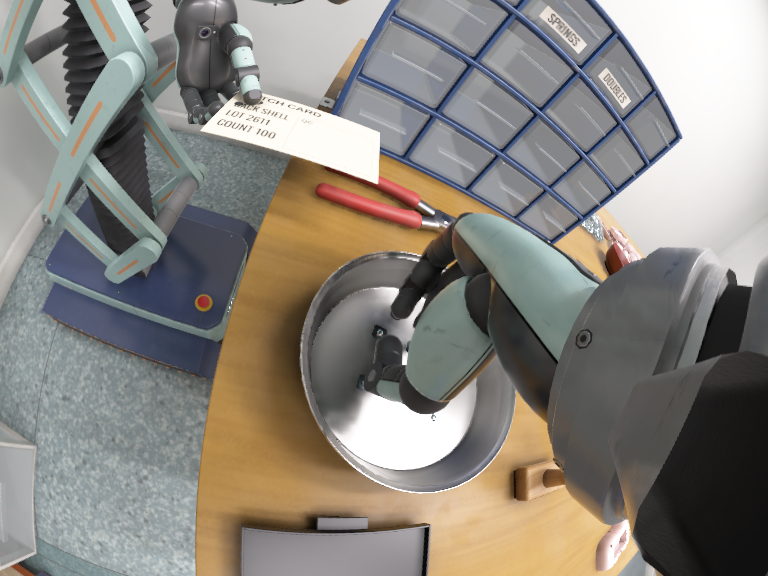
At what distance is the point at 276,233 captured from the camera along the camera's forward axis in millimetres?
205

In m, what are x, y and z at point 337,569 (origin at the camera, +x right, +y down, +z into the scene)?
(-0.026, 0.155, 0.107)

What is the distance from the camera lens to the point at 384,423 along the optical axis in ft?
0.532

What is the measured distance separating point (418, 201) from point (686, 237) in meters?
2.830

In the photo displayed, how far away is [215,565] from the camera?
0.085 metres

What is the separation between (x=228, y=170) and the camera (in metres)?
1.123

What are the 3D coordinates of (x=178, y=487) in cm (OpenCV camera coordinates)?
(-57.0, 55.3, 53.6)

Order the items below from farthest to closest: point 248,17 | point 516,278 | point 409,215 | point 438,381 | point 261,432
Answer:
1. point 248,17
2. point 409,215
3. point 261,432
4. point 438,381
5. point 516,278

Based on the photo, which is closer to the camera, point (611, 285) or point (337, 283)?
point (611, 285)

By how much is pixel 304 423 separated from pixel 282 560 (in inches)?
3.28

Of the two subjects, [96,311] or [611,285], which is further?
[96,311]

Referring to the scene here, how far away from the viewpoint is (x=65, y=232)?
485 mm

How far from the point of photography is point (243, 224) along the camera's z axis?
891 millimetres

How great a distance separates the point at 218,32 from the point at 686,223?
283.4 cm

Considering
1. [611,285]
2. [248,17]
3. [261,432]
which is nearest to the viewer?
[611,285]

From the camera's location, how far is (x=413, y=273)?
18.2 cm

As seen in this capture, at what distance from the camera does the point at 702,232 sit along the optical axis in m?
1.411

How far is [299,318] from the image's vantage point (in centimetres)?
18.3

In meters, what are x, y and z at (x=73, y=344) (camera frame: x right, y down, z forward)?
(-0.969, 0.176, 0.530)

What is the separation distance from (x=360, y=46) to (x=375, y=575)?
91.7 cm

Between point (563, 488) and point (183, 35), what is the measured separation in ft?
1.836

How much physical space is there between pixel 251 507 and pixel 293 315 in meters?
0.121

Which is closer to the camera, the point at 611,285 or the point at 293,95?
the point at 611,285
